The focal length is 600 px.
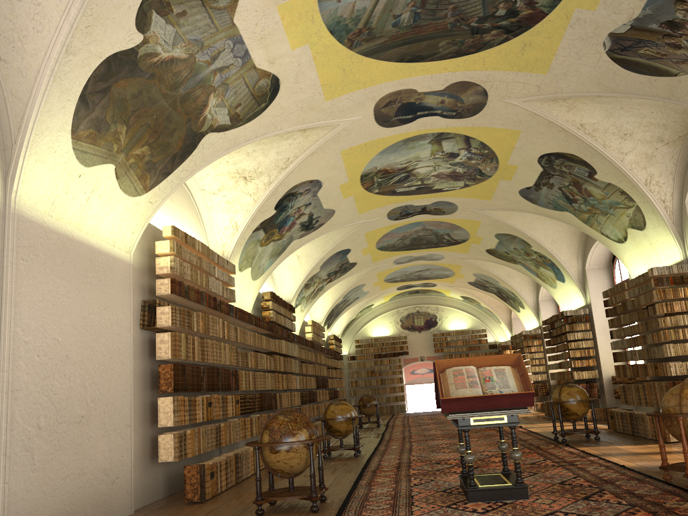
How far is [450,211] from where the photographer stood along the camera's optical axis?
67.9 feet

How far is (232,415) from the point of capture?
13124mm

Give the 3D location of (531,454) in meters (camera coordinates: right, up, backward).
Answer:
(3.92, -3.87, -12.49)

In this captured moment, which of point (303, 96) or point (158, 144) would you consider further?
point (303, 96)

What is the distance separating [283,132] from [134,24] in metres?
4.83

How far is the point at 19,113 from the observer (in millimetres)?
7055

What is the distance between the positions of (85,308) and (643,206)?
12405 mm

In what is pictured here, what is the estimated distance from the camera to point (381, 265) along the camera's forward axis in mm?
28004

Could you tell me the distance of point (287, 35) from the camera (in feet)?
30.4

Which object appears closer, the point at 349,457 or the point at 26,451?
the point at 26,451

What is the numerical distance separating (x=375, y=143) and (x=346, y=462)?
7573 millimetres

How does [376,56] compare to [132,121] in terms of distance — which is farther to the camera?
[376,56]

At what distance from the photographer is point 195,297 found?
11580 mm

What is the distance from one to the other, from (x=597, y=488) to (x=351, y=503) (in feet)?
11.4

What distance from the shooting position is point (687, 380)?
8.44m

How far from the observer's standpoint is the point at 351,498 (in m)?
9.07

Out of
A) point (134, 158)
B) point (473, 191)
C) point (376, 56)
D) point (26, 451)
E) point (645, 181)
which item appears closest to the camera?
point (26, 451)

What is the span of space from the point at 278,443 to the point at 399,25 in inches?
272

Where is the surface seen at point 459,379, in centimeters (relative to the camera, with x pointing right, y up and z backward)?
(162, -153, -834)

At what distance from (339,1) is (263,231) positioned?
7.68 meters

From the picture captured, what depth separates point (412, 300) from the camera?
130 ft

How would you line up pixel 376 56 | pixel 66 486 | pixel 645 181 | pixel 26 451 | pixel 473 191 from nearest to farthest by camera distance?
pixel 26 451
pixel 66 486
pixel 376 56
pixel 645 181
pixel 473 191

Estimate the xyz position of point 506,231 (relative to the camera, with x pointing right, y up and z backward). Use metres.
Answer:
(5.90, 1.40, -21.65)
